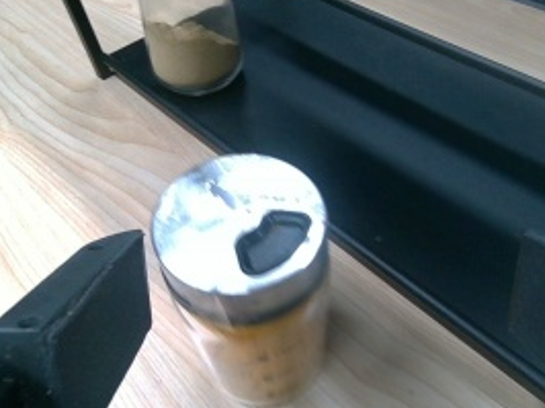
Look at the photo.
the lid @ column 240, row 214 measured width: 51 millimetres
depth at the lid @ column 240, row 214: 139 millimetres
